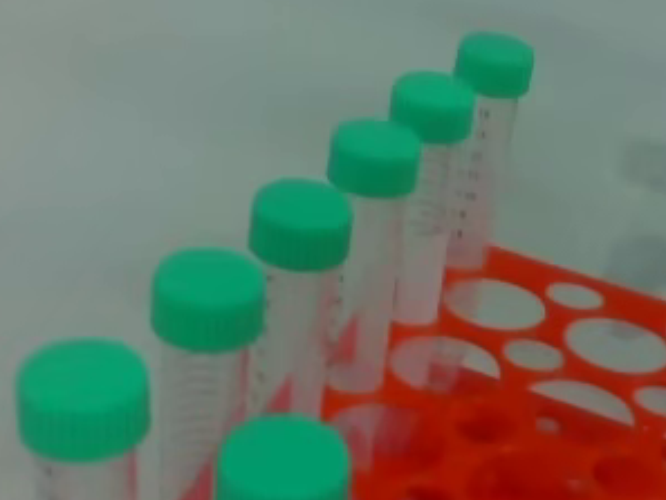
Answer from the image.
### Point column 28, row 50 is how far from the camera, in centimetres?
Depth: 63.7 cm.

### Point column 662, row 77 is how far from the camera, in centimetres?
Depth: 69.0 cm.

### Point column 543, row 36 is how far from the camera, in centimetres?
Depth: 72.4 cm.

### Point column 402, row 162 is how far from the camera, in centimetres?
Depth: 30.6 cm.

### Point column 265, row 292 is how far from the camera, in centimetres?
Depth: 25.4 cm.

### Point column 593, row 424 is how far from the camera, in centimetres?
Depth: 34.5 cm.

